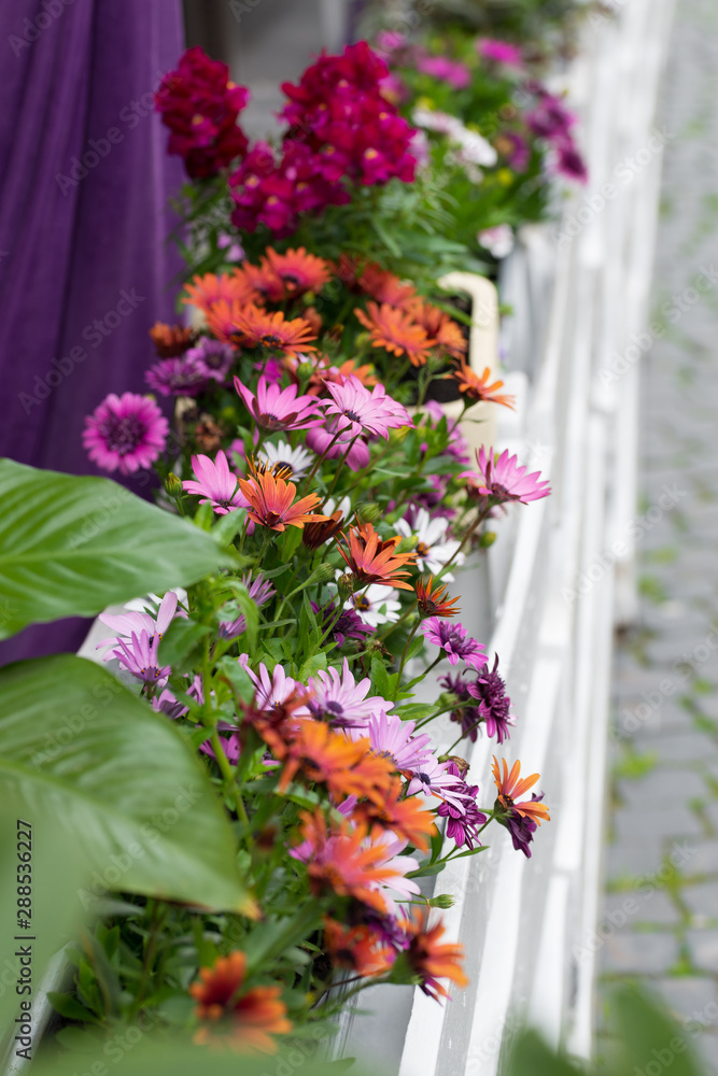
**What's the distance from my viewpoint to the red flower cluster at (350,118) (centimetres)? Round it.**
107 centimetres

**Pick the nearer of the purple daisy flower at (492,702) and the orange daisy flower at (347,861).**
the orange daisy flower

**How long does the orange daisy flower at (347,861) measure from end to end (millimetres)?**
63 millimetres

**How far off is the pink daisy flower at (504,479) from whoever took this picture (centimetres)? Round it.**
90 centimetres

